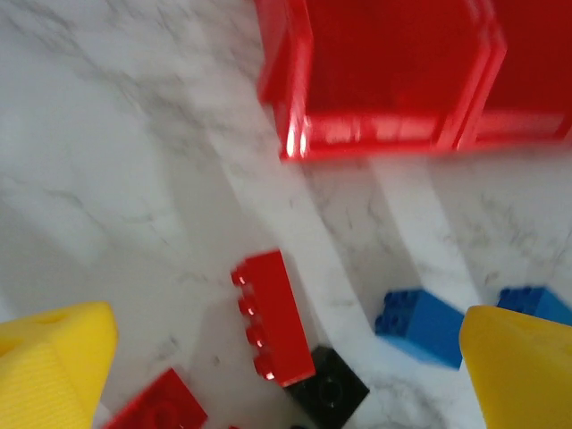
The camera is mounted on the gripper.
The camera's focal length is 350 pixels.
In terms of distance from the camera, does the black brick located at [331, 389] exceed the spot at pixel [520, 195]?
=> no
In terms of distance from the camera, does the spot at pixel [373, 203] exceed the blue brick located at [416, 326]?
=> yes
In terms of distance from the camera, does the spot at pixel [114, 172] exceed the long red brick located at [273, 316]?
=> yes
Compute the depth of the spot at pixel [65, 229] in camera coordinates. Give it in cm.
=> 18.3 centimeters
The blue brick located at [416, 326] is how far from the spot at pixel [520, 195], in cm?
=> 17.1 centimeters
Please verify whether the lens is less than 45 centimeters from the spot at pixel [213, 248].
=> yes
